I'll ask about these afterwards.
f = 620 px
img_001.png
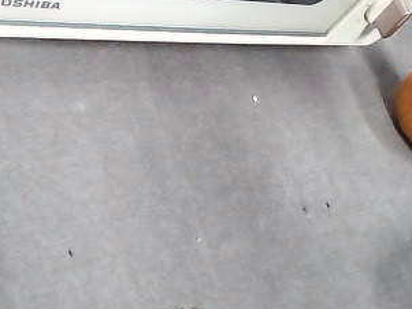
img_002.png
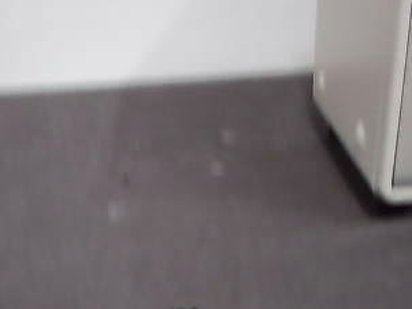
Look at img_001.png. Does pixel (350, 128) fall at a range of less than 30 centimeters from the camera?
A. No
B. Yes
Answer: A
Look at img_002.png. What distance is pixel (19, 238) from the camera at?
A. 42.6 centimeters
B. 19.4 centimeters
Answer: A
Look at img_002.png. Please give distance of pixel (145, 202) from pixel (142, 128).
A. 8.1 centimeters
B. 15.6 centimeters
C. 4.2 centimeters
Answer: B
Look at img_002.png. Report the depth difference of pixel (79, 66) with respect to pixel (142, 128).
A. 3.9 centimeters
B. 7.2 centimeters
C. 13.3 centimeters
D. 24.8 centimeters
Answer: C
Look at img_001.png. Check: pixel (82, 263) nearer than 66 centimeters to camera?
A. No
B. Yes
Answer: B
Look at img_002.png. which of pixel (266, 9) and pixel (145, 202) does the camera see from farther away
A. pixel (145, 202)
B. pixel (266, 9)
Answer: B
